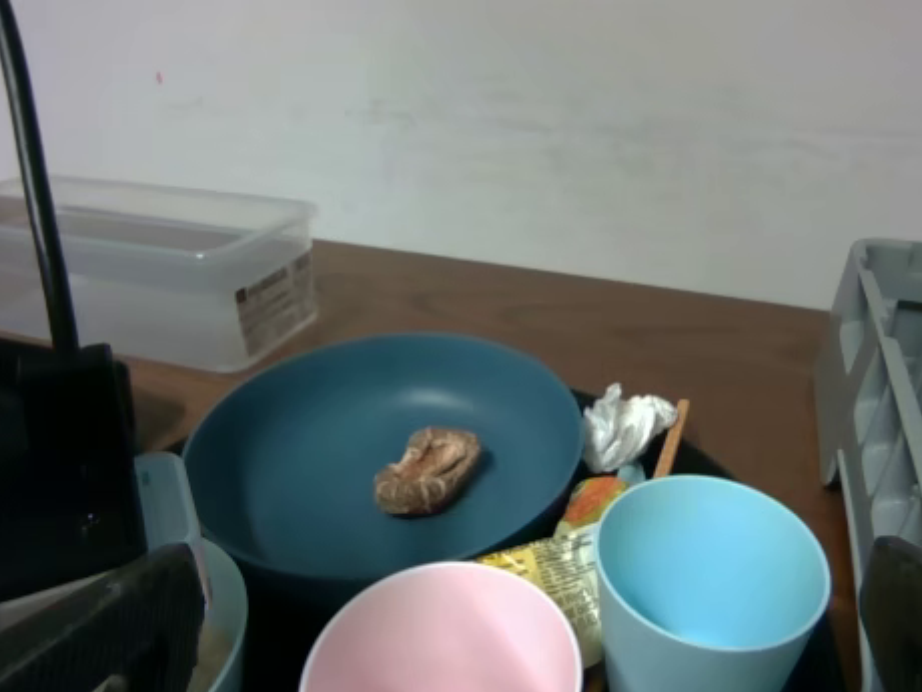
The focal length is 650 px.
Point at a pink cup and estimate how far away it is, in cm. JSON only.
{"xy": [445, 648], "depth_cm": 21.4}
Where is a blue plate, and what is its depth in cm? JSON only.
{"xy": [289, 448], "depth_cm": 38.0}
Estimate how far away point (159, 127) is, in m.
0.754
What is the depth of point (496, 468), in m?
0.371
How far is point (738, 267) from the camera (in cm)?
59.2
